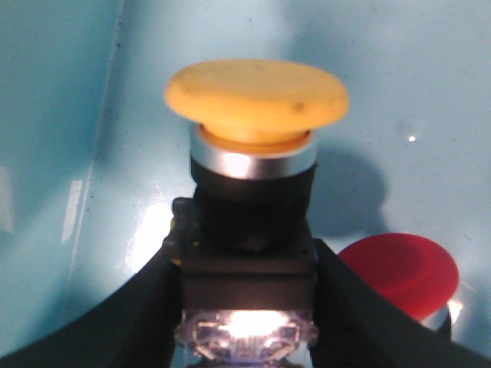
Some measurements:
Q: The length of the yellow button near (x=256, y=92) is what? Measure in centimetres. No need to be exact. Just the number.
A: 4
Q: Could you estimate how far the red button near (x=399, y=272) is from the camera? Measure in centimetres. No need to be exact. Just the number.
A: 12
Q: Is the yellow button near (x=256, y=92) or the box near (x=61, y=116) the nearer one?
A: yellow button
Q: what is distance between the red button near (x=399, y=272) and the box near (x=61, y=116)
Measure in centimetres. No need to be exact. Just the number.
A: 12
